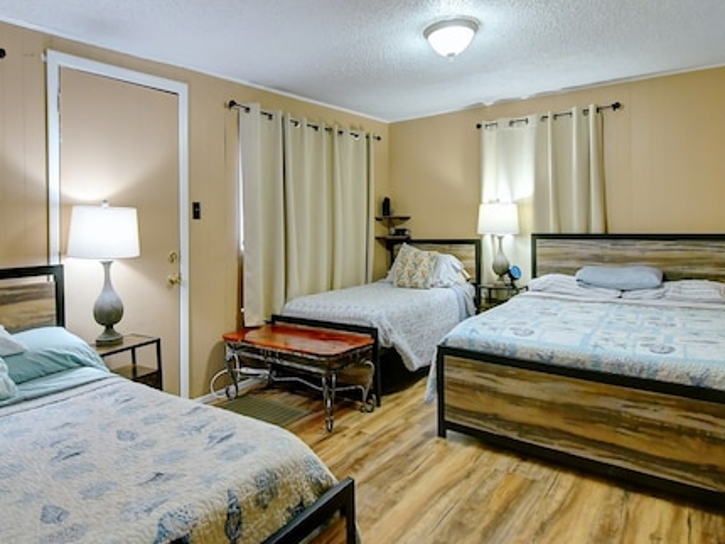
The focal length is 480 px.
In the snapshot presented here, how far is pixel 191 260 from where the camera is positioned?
346 cm

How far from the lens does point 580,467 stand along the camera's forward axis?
2649 mm

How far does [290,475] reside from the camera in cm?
141

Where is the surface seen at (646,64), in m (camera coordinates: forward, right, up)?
(3.63, 2.14, 1.59)

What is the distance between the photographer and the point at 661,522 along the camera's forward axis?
2.26 m

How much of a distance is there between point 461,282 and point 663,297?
163 cm

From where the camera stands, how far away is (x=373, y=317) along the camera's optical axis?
353 centimetres

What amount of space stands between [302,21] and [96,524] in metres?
2.50

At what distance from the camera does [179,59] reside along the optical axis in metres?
3.16

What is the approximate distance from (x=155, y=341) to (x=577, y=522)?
2.35m

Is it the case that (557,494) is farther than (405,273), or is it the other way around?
(405,273)

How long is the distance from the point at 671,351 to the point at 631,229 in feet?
6.54

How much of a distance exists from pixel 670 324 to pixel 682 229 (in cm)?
140

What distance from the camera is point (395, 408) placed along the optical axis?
352 centimetres

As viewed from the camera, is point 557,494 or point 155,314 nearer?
point 557,494

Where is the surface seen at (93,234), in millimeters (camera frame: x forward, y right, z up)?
(2570, -1508, 213)

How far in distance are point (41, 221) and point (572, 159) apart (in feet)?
13.5

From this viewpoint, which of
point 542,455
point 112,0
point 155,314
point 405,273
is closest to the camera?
point 112,0

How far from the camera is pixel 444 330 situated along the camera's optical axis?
4235 mm

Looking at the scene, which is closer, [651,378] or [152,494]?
[152,494]

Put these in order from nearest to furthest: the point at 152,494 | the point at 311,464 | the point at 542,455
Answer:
the point at 152,494
the point at 311,464
the point at 542,455

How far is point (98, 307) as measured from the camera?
8.97ft

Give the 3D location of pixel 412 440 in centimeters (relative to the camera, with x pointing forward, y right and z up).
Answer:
(301, 28, -99)
